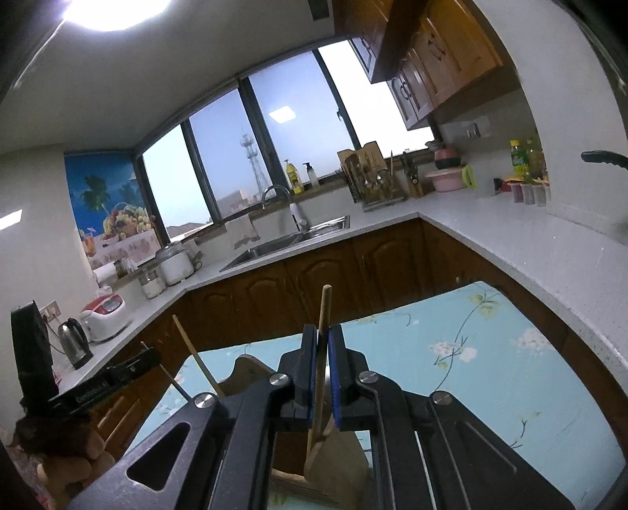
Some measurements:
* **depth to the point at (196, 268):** 72.5 inches.
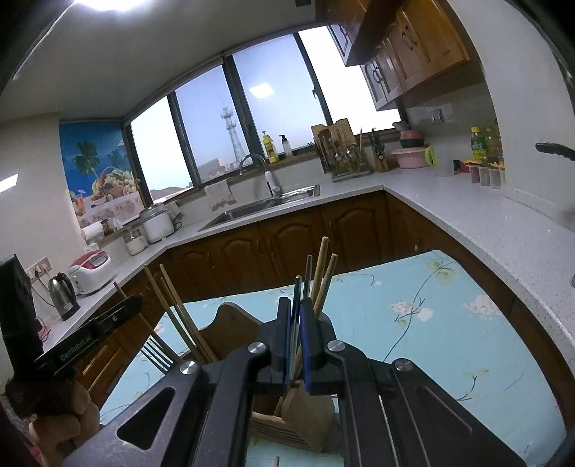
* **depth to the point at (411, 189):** 32.0 inches.
